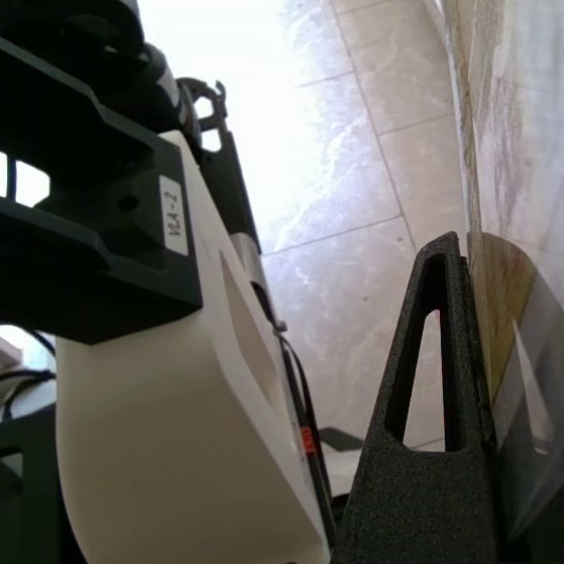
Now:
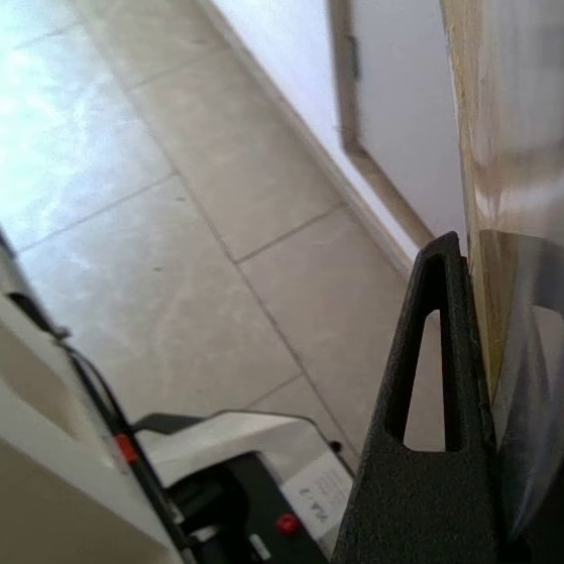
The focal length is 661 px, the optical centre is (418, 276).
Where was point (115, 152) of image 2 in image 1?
[354, 187]
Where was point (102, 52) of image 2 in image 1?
[364, 100]
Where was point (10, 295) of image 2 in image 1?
[252, 282]
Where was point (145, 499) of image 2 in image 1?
[314, 492]
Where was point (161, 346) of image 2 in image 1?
[352, 368]
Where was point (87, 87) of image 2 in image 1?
[344, 127]
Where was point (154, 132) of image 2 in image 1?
[391, 175]
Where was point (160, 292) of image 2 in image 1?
[363, 319]
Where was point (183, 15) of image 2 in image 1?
[440, 76]
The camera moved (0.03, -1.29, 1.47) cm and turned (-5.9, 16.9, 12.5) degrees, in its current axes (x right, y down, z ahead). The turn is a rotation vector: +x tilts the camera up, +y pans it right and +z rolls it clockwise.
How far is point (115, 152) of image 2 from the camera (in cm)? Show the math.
In image 1: (354, 187)
Lens distortion: small
With the camera's turn undone = (354, 187) rotated by (5.9, -16.9, -12.5) degrees = (115, 147)
Parallax in y = 147 - 152 = -5 px, too small to triangulate
Depth ~ 159.2 cm
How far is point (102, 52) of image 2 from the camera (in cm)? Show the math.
In image 1: (364, 100)
Lens distortion: small
With the camera's turn undone = (364, 100) rotated by (5.9, -16.9, -12.5) degrees = (102, 48)
Parallax in y = 48 - 52 = -4 px, too small to triangulate
Depth ~ 173.2 cm
